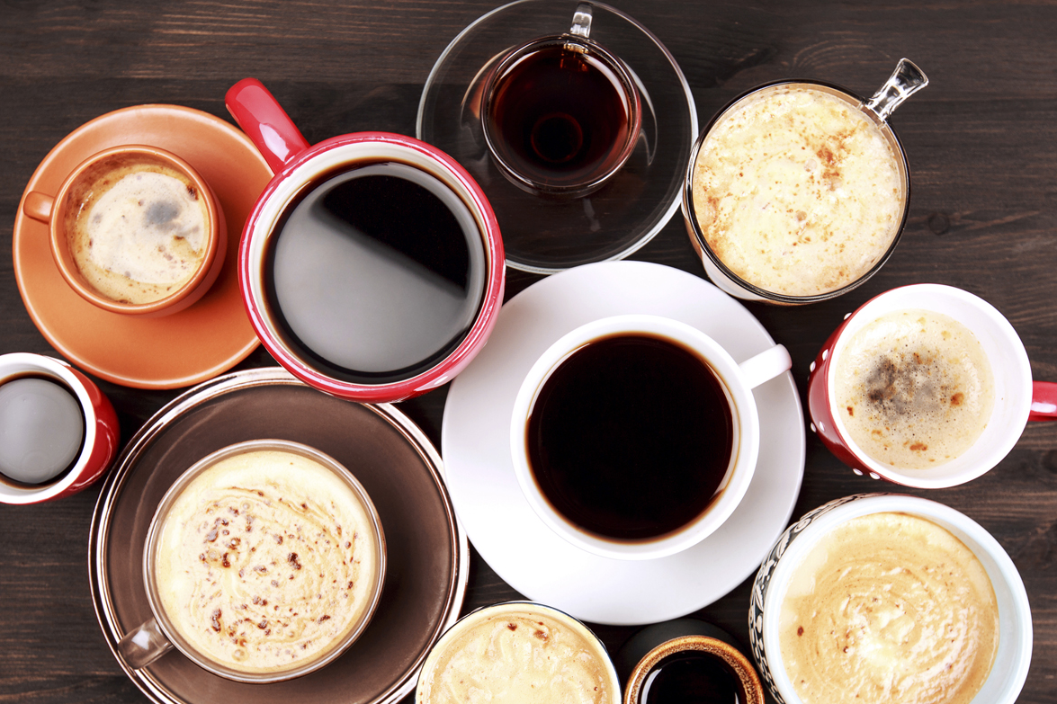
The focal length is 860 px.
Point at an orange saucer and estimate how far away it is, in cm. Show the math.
Pixel: (142, 335)
Endpoints: (121, 385), (176, 108)
Size in the image = √((176 − 121)² + (385 − 108)²) = 282 px
Physical size ≈ 12.1 cm
Distance from the camera = focal length × physical size / size in the image = 860 × 12.1 / 282 = 36.9 cm
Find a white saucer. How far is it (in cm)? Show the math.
Pixel: (512, 509)
Endpoints: (545, 279), (675, 615)
Size in the image = √((675 − 545)² + (615 − 279)²) = 360 px
Physical size ≈ 14.5 cm
Distance from the camera = focal length × physical size / size in the image = 860 × 14.5 / 360 = 34.6 cm
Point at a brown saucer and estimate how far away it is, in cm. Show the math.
Pixel: (400, 514)
Endpoints: (174, 400), (398, 701)
Size in the image = √((398 − 174)² + (701 − 400)²) = 375 px
Physical size ≈ 16.0 cm
Distance from the camera = focal length × physical size / size in the image = 860 × 16.0 / 375 = 36.7 cm
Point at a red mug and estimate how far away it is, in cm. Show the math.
Pixel: (350, 294)
Endpoints: (244, 79), (435, 385)
Size in the image = √((435 − 244)² + (385 − 79)²) = 361 px
Physical size ≈ 13.6 cm
Distance from the camera = focal length × physical size / size in the image = 860 × 13.6 / 361 = 32.4 cm
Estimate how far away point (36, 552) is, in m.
0.393
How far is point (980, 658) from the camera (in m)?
0.333
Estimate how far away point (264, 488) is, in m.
0.356
